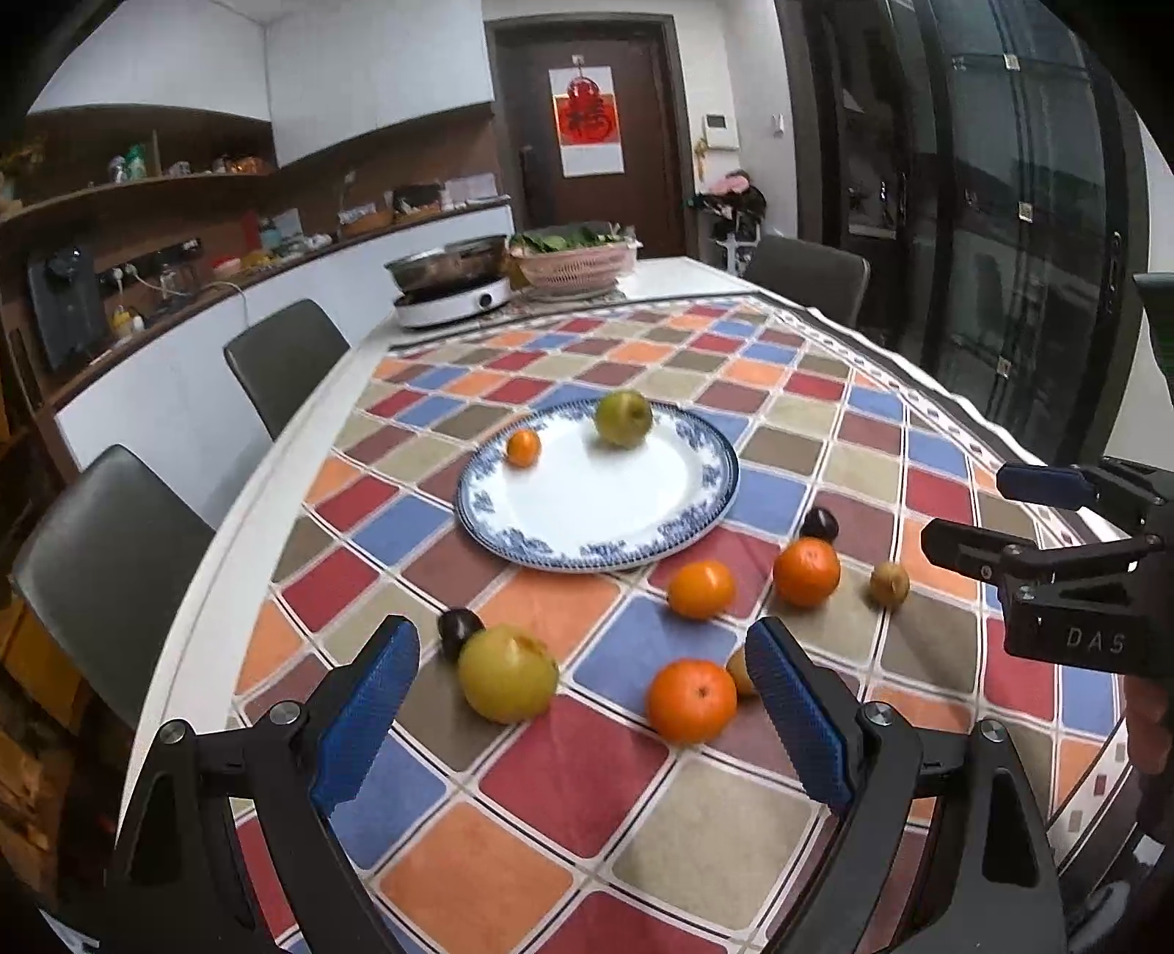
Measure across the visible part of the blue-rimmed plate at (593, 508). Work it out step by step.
True span ≈ 21.3 cm
Edges: (458, 485), (737, 485)
Span in pixels = 737 - 458 = 279 px
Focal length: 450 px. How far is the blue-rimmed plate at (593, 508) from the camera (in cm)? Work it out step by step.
Distance = focal length * true span / span in pixels = 450 * 21.3 / 279 = 34.4 cm
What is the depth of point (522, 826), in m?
0.163
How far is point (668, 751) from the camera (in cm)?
18.7
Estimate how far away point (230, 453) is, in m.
0.953
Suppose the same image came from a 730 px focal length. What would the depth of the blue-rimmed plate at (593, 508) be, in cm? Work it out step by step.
Distance = focal length * true span / span in pixels = 730 * 21.3 / 279 = 55.7 cm
